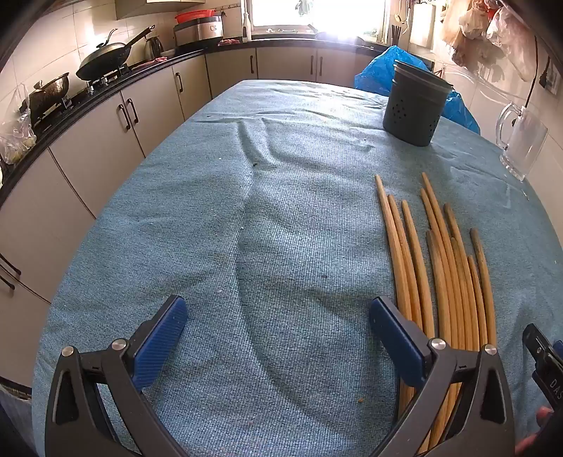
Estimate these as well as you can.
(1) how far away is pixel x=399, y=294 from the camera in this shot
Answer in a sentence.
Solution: I'd estimate 11.0 centimeters.
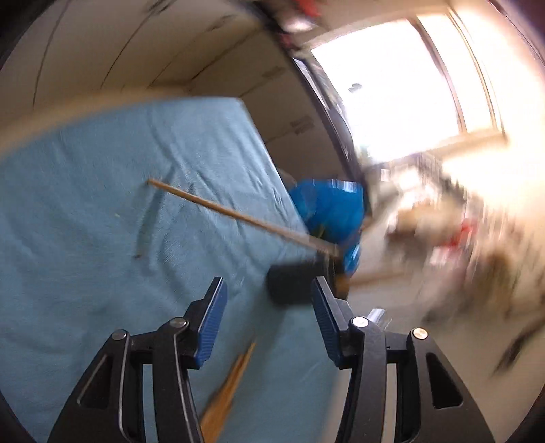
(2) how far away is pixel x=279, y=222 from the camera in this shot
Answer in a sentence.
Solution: I'd estimate 36.5 centimeters.
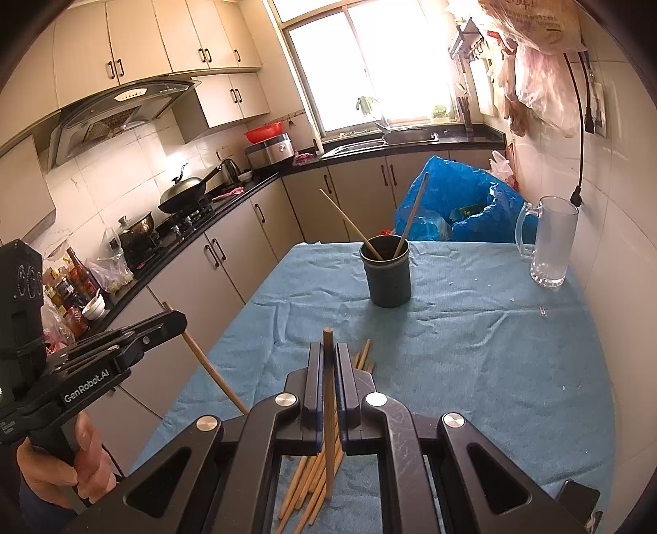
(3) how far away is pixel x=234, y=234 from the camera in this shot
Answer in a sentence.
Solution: I'd estimate 127.1 centimeters.
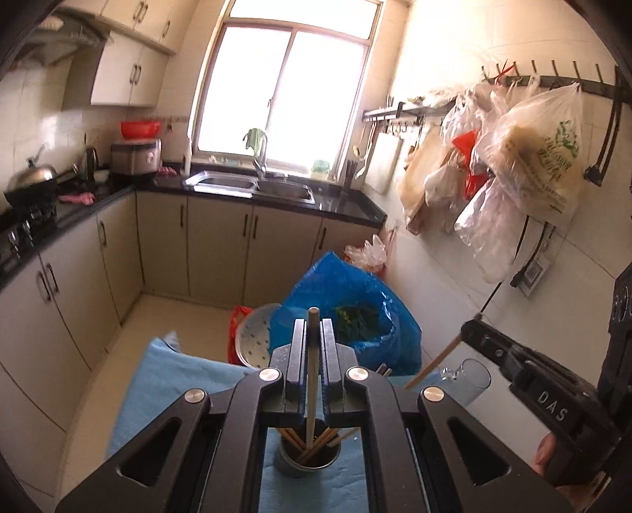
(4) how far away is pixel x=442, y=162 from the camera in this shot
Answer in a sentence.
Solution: I'd estimate 69.1 centimeters.
